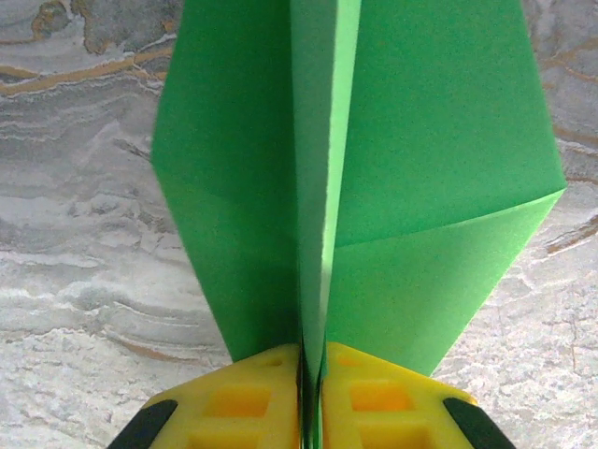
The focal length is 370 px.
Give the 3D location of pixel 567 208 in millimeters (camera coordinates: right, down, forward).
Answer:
(82, -5, 113)

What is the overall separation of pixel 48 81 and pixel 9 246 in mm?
45

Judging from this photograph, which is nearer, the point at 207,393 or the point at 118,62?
the point at 207,393

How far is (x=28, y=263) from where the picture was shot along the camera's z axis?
9.9cm

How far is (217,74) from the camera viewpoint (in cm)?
8.2

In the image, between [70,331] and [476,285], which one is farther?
[70,331]

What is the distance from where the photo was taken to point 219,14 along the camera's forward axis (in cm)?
8.4

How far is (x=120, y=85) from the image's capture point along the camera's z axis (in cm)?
9.3

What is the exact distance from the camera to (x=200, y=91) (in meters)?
0.083

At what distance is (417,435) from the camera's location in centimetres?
5.7

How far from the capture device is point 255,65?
8.2 cm

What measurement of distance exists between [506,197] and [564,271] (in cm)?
6.3

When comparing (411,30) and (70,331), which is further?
(70,331)

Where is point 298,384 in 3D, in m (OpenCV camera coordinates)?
(-0.001, 0.032, 0.073)

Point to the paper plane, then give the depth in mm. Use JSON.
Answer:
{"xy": [420, 187], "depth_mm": 75}

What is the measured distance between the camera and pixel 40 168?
95 millimetres

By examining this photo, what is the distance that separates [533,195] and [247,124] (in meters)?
0.063

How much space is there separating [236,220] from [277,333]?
0.099 ft
